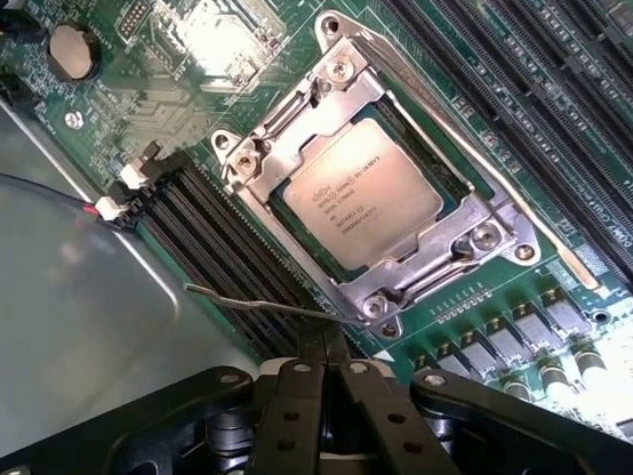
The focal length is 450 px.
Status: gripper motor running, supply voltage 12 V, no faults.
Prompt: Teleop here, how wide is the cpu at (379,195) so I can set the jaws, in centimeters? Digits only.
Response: 4.2

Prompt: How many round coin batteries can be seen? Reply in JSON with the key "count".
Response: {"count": 1}

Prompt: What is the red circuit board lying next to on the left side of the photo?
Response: The circuit board is green, not red, and it has a plain grey surface to its left.

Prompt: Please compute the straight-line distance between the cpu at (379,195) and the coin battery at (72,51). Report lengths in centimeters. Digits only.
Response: 12.9

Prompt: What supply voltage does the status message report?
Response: 12 V

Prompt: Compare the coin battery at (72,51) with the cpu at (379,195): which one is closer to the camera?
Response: cpu

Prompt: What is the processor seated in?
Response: A metal socket frame

